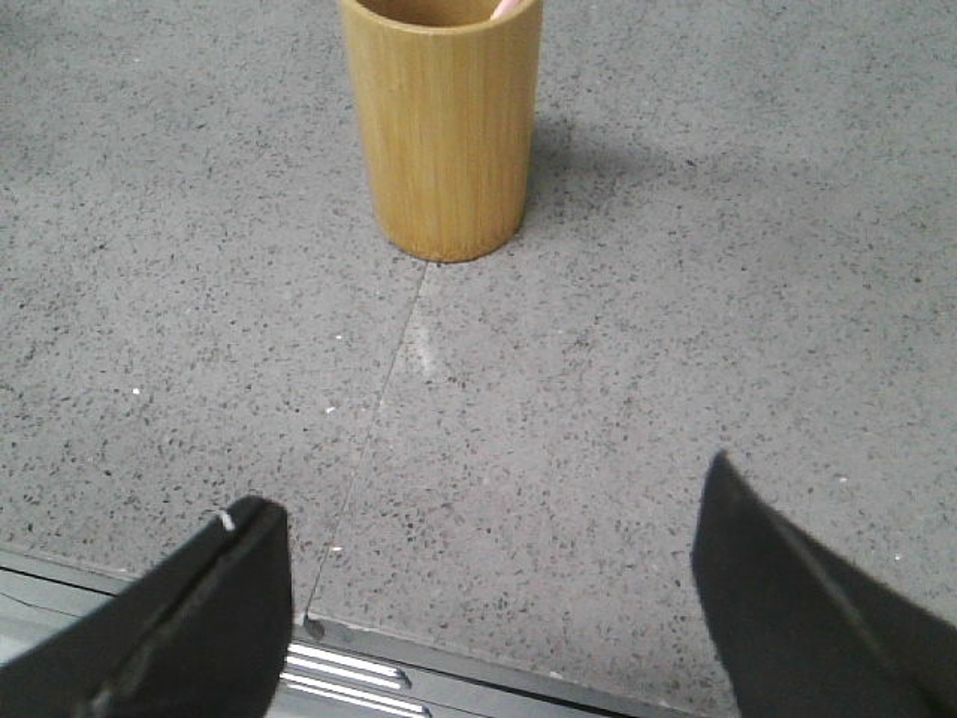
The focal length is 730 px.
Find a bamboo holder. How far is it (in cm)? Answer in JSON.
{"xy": [443, 74], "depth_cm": 27.7}
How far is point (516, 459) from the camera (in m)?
0.316
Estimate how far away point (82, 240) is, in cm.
38.4
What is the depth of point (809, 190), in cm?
39.6
